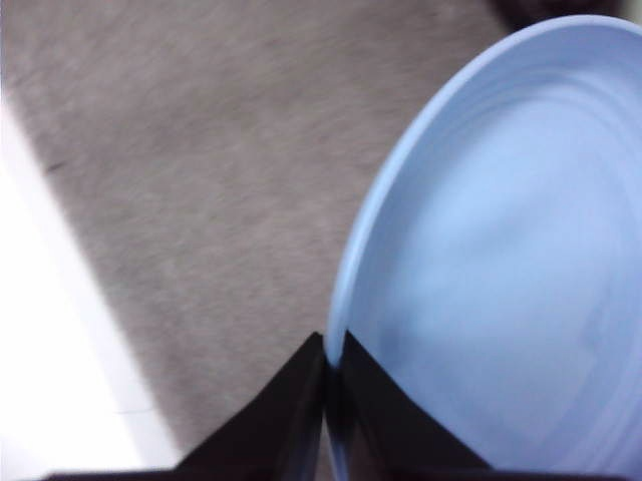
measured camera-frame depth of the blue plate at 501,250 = 14.9 centimeters
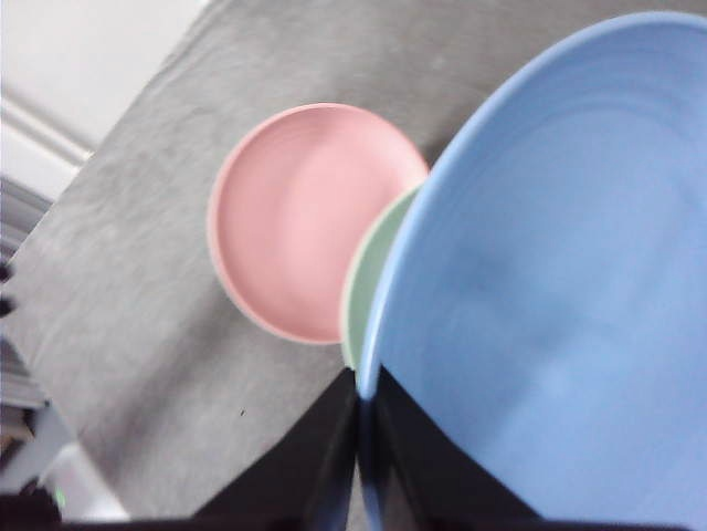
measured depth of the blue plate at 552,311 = 16.2 centimeters
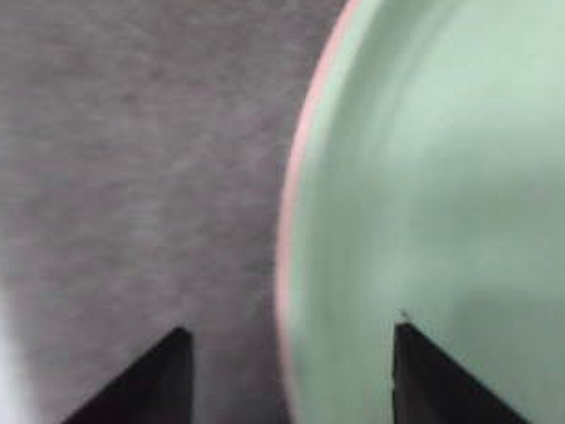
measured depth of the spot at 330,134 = 14.8 centimeters
